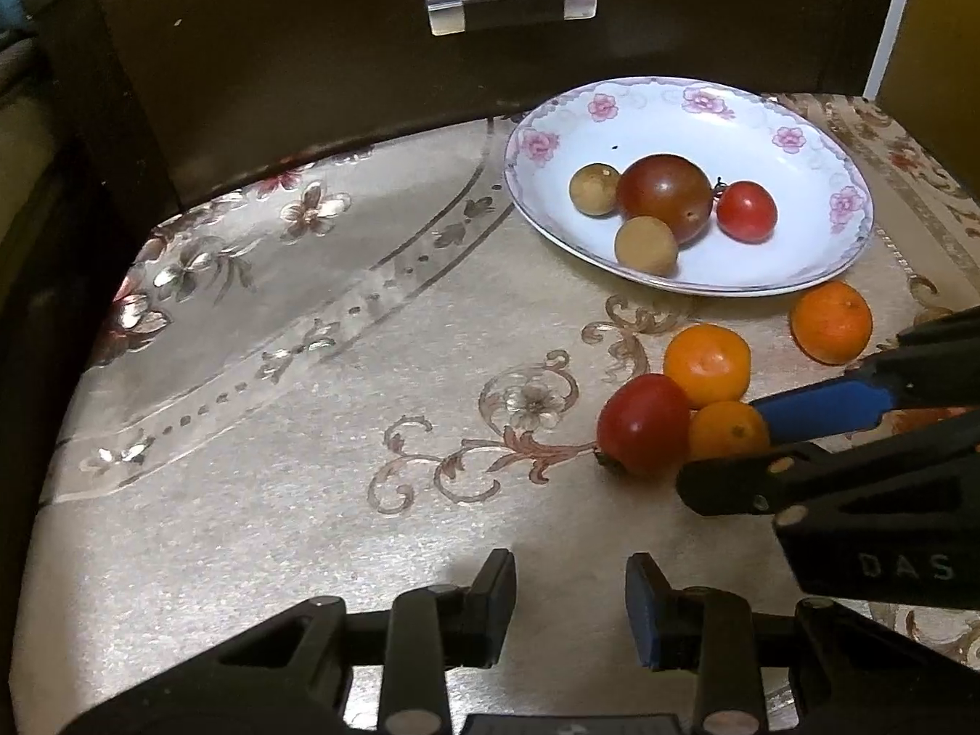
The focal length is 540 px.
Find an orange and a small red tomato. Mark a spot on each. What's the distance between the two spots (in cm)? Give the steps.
Orange: at (705, 358), depth ≈ 18.6 cm
Small red tomato: at (644, 421), depth ≈ 17.5 cm
Offset in the image plane ≈ 3.2 cm
Depth offset = 18.6 - 17.5 = 1.1 cm
Total distance = sqrt(offset in the image plane^2 + depth offset^2) = sqrt(3.2^2 + 1.1^2) = 3.4 cm
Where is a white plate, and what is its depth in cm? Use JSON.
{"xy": [737, 136], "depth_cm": 27.0}
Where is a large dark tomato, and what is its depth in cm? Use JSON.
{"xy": [665, 188], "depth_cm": 20.7}
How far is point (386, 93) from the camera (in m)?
0.252
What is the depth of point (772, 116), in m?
0.259
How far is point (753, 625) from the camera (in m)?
0.089
